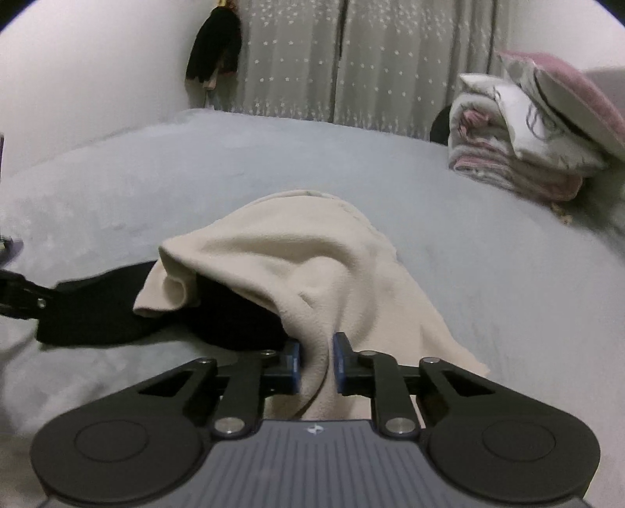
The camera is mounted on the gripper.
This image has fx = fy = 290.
Guess how far the spot at (273, 138) is from the lens. (in centimetres) A rough figure will do. Return JSON. -> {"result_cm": 86}
Distance of the cream garment near (296, 257) from the lens in centimetres? A rough figure will do. Return JSON. -> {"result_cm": 18}
